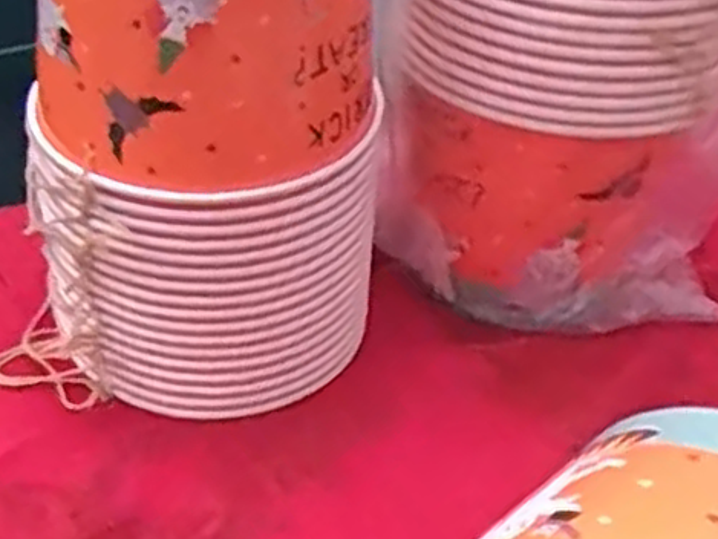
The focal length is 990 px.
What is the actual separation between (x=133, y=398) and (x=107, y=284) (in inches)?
2.58

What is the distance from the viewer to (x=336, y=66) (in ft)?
1.33

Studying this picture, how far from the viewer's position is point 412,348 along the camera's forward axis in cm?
52.2

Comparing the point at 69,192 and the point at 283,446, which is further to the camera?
the point at 283,446

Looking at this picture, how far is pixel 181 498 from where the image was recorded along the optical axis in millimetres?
433

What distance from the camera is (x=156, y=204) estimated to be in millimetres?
405

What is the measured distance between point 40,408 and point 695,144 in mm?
335

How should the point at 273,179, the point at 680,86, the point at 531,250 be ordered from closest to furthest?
the point at 273,179 → the point at 680,86 → the point at 531,250

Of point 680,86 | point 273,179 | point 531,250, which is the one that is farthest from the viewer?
point 531,250

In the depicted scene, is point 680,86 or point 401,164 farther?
point 401,164

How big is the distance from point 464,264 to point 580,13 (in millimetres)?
156

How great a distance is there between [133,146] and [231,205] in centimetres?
4.7

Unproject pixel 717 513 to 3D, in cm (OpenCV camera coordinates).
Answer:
(9.6, 6.5, 28.0)

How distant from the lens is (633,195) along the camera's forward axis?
485mm

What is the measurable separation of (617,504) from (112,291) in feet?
0.81

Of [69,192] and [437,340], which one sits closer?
[69,192]

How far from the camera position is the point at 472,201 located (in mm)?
504

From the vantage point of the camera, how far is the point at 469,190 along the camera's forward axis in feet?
1.64

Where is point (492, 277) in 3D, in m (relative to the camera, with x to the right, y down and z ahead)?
(0.070, 0.004, 0.532)

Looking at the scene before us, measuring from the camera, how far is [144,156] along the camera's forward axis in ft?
1.30

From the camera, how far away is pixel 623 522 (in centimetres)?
27.7

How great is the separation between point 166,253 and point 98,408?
0.10 m

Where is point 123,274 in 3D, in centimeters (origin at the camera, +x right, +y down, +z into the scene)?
(-10.5, 0.3, 43.4)
